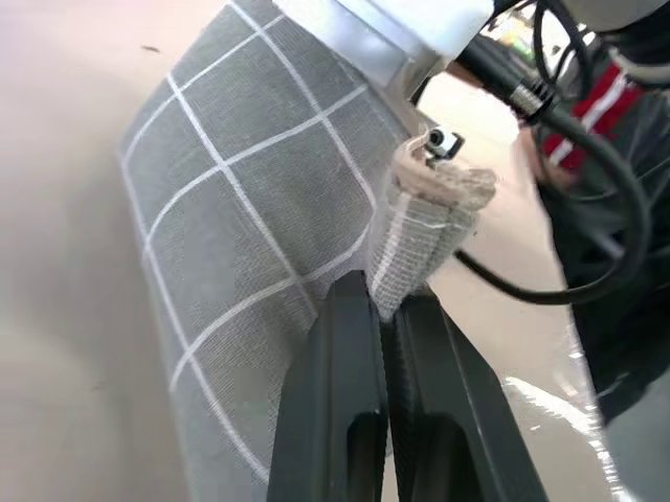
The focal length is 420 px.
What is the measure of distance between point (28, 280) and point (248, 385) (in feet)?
0.278

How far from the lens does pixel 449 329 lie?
6.9 cm

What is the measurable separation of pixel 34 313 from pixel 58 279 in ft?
0.041

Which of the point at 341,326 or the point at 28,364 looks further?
the point at 28,364

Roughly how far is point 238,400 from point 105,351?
48 mm

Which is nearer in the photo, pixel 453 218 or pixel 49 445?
pixel 453 218

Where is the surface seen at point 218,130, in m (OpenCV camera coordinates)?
(-0.036, -0.038, 0.128)

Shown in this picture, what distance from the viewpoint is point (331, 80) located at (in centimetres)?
11.9

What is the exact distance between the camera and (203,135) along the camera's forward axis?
13.0 cm

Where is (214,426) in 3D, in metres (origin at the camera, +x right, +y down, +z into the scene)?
(-0.030, 0.044, 0.102)

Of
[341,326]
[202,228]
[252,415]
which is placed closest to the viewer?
[341,326]

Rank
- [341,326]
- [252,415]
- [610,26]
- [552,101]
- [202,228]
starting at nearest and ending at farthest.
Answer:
[341,326]
[252,415]
[202,228]
[552,101]
[610,26]

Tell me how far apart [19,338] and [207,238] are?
6.1 centimetres

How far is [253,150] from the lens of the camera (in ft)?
0.397

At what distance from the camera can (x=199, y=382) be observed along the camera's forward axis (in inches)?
4.17

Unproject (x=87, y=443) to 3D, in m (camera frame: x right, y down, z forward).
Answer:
(-0.064, 0.050, 0.105)

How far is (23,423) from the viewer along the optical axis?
0.337 ft

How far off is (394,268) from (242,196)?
6.0 centimetres

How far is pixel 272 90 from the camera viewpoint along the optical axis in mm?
124

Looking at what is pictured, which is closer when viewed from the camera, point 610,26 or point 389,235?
point 389,235

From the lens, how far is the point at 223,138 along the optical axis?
126 mm

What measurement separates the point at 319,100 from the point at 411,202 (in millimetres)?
65

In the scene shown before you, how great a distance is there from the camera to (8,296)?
4.84 inches
